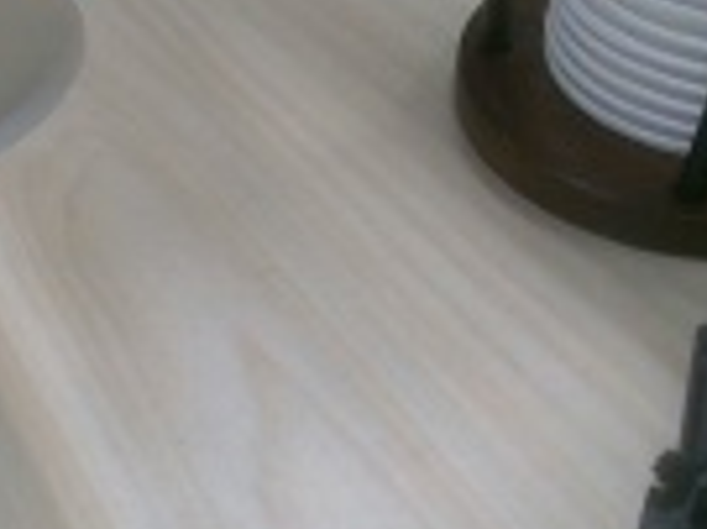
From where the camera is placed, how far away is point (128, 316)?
0.768 feet

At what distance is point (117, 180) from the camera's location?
0.264 metres

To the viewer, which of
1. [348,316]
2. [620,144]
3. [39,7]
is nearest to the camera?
[39,7]

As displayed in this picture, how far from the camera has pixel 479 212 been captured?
26.2cm

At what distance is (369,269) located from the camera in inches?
9.76

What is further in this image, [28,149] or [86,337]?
[28,149]

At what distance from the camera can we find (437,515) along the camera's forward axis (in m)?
0.205

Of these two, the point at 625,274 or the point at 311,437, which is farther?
the point at 625,274

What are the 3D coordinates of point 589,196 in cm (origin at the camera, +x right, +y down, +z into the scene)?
(4.9, -1.4, 25.4)

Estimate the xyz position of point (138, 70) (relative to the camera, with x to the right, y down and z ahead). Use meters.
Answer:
(-0.056, -0.051, 0.296)

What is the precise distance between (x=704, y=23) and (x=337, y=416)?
0.349 ft

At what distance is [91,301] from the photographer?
0.237 m

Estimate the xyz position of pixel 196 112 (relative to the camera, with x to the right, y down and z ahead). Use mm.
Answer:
(-40, -38, 284)

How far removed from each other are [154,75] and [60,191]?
0.049 m

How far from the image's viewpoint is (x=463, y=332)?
0.236m

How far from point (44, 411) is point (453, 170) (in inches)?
4.42

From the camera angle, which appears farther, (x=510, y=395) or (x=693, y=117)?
(x=693, y=117)

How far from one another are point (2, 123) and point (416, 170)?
12.7 centimetres

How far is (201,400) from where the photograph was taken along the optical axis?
0.220m

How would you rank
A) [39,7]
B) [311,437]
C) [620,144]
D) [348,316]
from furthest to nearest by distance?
[620,144] > [348,316] > [311,437] > [39,7]

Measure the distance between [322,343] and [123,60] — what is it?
0.111 m

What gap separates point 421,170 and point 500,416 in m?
0.073

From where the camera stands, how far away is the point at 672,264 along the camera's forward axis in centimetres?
25.4
